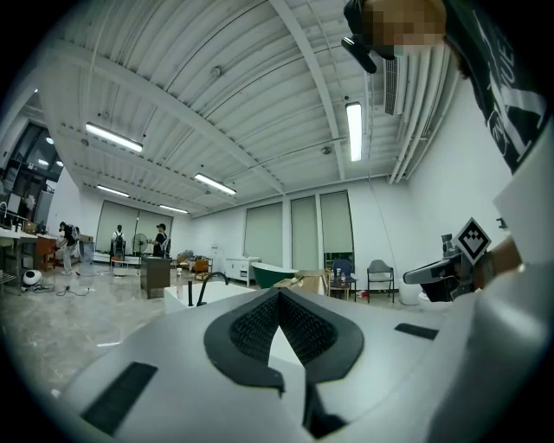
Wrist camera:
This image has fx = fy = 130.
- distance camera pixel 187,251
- 521 cm.
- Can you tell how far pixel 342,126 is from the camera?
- 171 cm.
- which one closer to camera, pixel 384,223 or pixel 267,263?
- Pixel 384,223.
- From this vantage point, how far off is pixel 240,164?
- 280 cm.
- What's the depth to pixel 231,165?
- 282 cm.
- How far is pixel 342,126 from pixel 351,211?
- 198 cm.
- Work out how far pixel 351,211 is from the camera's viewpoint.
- 299 cm.
